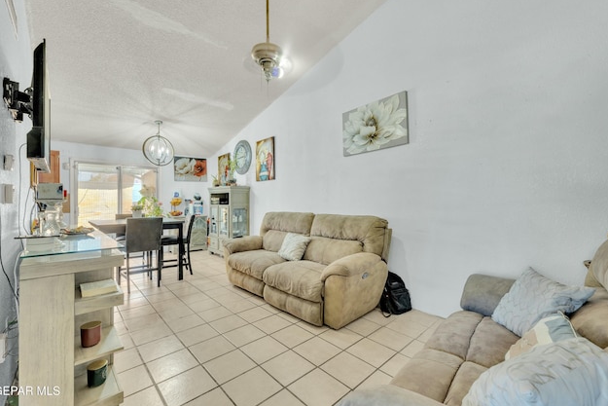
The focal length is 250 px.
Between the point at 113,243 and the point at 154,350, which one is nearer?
the point at 113,243

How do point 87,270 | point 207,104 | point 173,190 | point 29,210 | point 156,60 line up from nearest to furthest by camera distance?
point 87,270 → point 29,210 → point 156,60 → point 207,104 → point 173,190

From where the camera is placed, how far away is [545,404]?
601mm

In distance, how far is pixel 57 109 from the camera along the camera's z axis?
3783mm

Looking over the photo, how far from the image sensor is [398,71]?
2.77 m

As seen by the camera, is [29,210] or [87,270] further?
[29,210]

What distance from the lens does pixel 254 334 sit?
2264mm

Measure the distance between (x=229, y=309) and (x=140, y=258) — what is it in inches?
135

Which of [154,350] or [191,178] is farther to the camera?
[191,178]

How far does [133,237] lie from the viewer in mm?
3315

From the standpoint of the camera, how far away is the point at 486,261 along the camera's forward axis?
7.22ft

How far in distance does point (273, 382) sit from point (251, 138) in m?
4.17

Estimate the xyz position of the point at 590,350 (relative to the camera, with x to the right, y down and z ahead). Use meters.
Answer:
(0.82, 0.42, 0.73)

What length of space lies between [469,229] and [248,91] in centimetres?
352

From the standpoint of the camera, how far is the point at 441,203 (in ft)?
8.13

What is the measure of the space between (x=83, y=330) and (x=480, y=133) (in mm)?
3101

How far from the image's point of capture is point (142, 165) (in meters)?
5.76

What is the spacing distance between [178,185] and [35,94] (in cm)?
525

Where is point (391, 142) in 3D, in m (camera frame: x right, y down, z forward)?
(0.97, -0.67, 2.81)

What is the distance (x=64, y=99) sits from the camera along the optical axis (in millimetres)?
3555

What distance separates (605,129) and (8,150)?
3.73 metres

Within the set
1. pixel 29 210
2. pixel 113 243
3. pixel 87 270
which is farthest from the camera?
pixel 29 210

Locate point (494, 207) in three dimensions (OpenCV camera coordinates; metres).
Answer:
(1.62, 0.04, 2.16)
